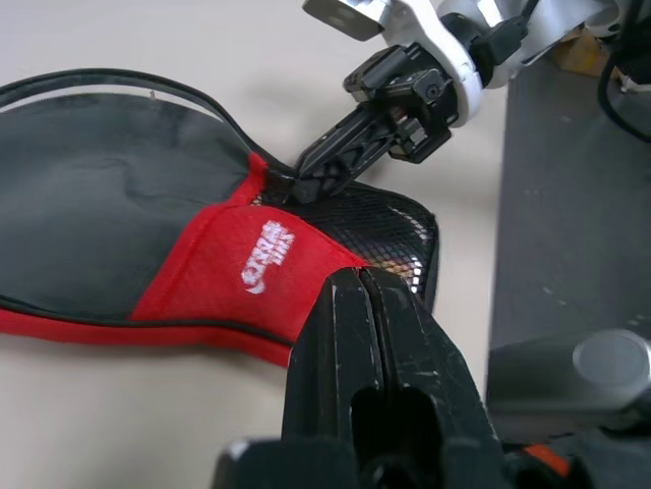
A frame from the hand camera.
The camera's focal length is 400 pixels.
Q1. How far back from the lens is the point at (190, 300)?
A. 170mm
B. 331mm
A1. A

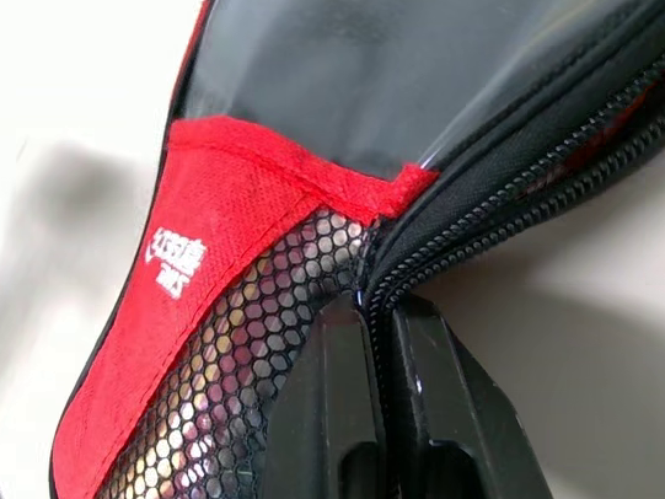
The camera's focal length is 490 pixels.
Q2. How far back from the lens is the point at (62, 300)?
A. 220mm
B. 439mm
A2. A

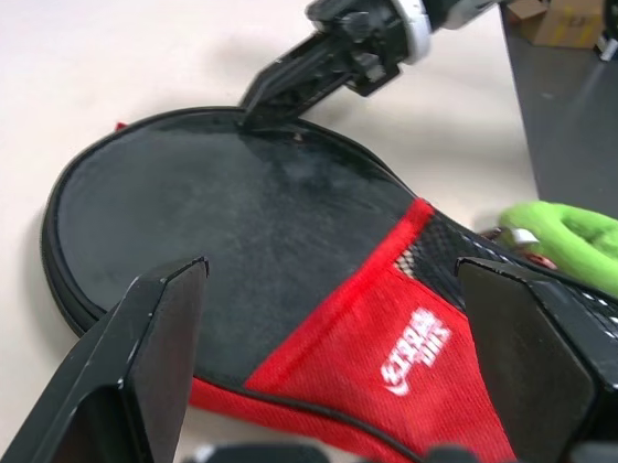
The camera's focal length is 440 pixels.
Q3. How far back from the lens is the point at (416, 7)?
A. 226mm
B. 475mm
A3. A

